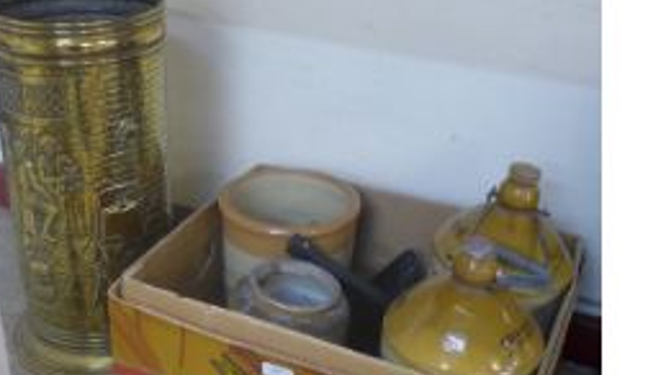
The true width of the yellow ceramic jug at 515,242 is 15.2 cm.
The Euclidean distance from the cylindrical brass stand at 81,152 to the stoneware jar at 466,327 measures 52.8 cm.
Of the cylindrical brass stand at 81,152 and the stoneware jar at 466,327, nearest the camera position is the stoneware jar.
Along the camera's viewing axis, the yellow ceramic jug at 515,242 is 129.2 cm out.
